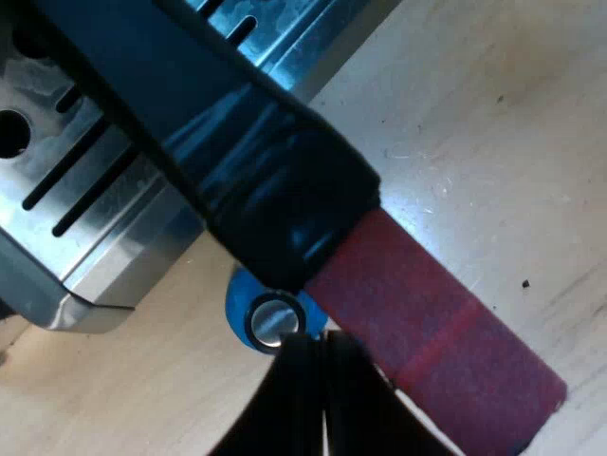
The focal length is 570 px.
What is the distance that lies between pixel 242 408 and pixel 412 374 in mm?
211

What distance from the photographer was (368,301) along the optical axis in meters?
0.097

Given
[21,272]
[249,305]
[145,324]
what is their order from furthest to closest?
[145,324] → [249,305] → [21,272]

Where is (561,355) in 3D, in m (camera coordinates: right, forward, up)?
(0.129, 0.298, -0.058)

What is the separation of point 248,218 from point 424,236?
20.7 cm

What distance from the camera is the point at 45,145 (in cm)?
22.3

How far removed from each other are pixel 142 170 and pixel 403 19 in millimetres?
153

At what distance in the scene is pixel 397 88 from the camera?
0.290 meters

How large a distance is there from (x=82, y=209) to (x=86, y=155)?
21 millimetres

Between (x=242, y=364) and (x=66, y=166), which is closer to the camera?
(x=66, y=166)

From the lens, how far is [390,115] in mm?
290

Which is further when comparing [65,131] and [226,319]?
[226,319]

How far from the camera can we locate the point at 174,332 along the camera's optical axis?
11.19 inches

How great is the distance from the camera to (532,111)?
0.294 metres

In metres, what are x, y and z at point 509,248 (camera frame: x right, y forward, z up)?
(0.101, 0.295, -0.003)

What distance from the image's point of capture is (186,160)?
9.5cm

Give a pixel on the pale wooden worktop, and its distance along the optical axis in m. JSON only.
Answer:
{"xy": [474, 142], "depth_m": 0.293}

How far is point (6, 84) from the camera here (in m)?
0.222
